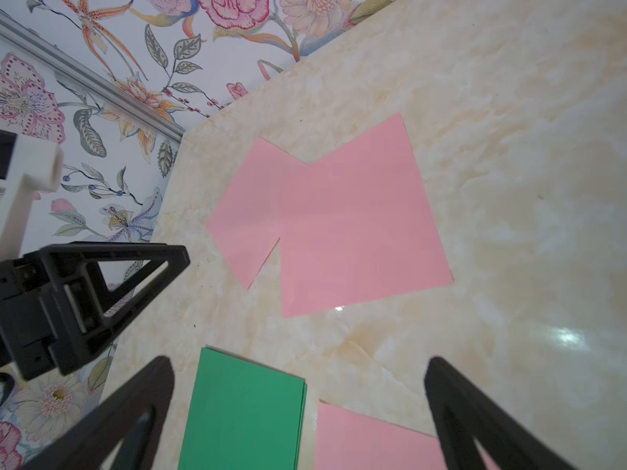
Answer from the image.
The three-part move needed to put the fingertips on the green paper at pixel x=243, y=426 is 65 millimeters to the left, 239 millimeters down and 110 millimeters forward.
The lateral shift required before the jaws line up with the pink paper at pixel x=243, y=224 is 94 millimeters to the left.
The pink paper at pixel x=243, y=224 sits 429 millimeters from the camera.
